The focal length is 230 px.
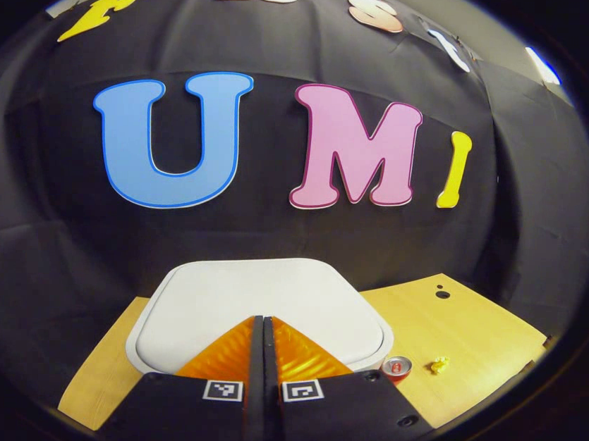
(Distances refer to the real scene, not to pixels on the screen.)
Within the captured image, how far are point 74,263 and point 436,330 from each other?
1.05 m

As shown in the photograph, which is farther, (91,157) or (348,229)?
(348,229)

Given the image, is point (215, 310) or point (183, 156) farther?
point (183, 156)

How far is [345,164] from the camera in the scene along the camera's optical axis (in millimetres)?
487

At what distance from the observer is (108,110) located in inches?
11.36

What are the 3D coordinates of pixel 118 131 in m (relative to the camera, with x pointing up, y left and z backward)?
(0.207, 0.346, -0.318)

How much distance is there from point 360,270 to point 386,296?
0.15 meters

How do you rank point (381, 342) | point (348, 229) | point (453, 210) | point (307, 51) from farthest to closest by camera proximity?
point (453, 210), point (348, 229), point (307, 51), point (381, 342)

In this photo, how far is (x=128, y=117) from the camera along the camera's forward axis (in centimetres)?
31.4

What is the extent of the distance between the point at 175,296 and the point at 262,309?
3.58 inches

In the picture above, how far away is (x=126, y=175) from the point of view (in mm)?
363

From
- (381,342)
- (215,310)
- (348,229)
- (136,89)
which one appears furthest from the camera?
(348,229)

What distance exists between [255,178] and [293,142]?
0.379 ft

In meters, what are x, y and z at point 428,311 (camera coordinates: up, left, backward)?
(-0.316, -0.430, -0.562)

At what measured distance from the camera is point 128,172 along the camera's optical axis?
36.1 cm

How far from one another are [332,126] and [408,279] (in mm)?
670

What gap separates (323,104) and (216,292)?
43.7 centimetres

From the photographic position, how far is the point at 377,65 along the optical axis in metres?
0.41

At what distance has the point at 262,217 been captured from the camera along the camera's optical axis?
50.2cm

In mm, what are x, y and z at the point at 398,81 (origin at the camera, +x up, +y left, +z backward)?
(408, -291, -441)

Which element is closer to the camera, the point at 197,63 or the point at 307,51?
the point at 197,63

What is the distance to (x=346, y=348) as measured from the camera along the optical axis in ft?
0.46

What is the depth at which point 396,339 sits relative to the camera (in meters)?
0.46
